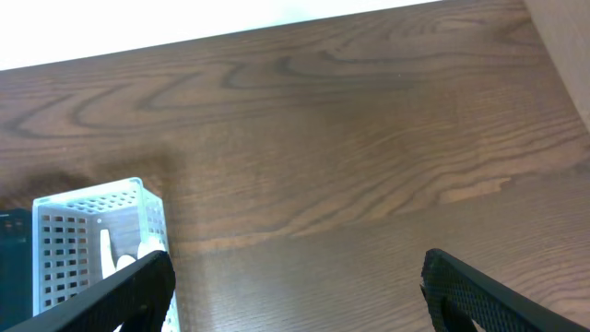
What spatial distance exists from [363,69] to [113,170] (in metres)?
0.422

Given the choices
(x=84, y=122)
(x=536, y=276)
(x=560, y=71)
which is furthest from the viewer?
(x=560, y=71)

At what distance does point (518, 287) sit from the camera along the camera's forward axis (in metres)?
0.411

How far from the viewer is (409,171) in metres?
0.451

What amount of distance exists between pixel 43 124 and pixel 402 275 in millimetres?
582

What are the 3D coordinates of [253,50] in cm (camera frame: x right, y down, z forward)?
(-6.6, -19.2, 50.1)

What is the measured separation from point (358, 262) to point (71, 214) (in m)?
0.386

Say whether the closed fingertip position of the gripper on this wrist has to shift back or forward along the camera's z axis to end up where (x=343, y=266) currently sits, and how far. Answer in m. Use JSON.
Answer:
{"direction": "forward", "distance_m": 0.320}

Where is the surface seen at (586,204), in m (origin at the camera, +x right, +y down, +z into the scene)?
(0.440, 0.059, 0.443)

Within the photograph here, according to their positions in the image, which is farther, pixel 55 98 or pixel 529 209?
pixel 55 98

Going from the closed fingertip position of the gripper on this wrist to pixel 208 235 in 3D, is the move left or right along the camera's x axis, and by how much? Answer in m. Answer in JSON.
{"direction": "left", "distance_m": 0.118}

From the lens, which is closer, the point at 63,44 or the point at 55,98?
the point at 63,44

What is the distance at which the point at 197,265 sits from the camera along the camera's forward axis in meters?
0.412

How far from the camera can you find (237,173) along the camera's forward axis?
0.446m

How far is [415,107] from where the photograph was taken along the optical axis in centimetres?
48.0

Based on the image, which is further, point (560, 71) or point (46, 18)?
point (560, 71)

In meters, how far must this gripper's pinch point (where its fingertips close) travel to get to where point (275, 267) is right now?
0.336

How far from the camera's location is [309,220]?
1.411 feet

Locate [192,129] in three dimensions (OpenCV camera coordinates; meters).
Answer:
(-0.155, -0.054, 0.463)

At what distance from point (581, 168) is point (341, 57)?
0.410 metres

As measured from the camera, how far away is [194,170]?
0.446 m

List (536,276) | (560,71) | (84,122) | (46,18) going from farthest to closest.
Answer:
(560,71), (84,122), (536,276), (46,18)

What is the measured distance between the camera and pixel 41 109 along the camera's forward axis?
1.530 feet

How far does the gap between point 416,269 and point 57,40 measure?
608 millimetres

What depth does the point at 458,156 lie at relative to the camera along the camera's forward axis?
1.507 ft

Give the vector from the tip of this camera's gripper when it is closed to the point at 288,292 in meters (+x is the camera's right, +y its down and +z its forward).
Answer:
(-0.005, 0.139, 0.309)

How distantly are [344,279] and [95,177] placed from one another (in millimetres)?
390
